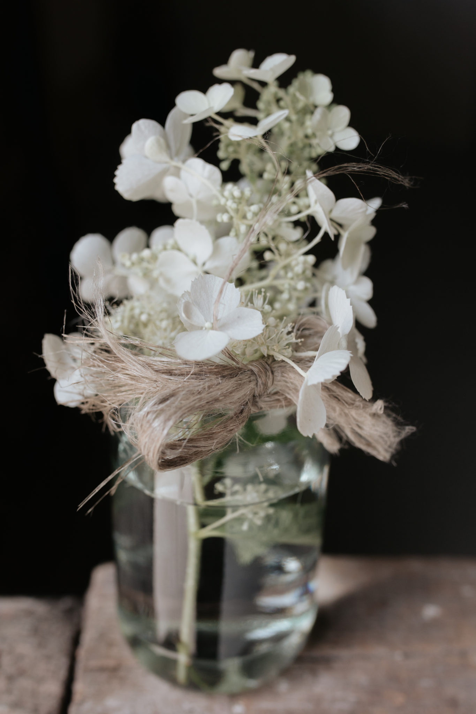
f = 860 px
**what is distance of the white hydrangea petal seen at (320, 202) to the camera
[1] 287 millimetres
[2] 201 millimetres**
1

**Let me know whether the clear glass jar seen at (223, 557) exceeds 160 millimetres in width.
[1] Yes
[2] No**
2

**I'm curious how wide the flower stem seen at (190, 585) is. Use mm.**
5 millimetres

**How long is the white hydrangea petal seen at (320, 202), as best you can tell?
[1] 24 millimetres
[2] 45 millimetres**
1

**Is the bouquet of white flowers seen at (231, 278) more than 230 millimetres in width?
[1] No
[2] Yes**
1

